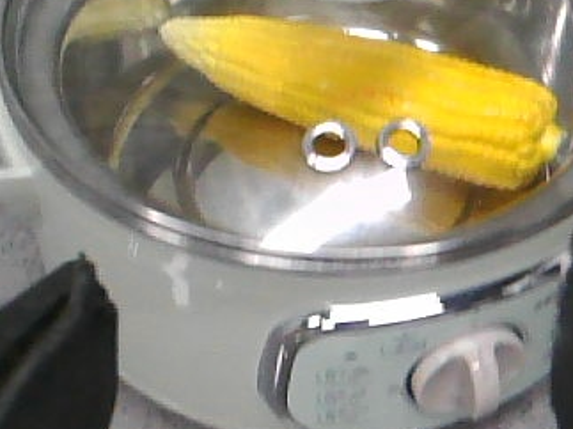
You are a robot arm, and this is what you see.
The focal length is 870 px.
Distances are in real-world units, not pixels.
How distant is point (171, 302) from point (462, 123)? Roughly is fine. Reply in plain English.
Somewhere around 14 centimeters.
From the camera, how far is point (75, 263)? Roughly is fine. Reply in plain English.
Roughly 11 centimeters from the viewpoint.
Who's closer to the camera, point (18, 410) or point (112, 222)? Reply in plain English.
Point (18, 410).
Which one's further back, point (171, 302) or point (462, 123)? Reply in plain English.
I think point (462, 123).
Would point (54, 132) be more than 17 centimeters from the camera in this shot?
Yes.
Depth to point (153, 273), please. Roughly is fine. Reply in plain English.
Roughly 27 centimeters from the viewpoint.
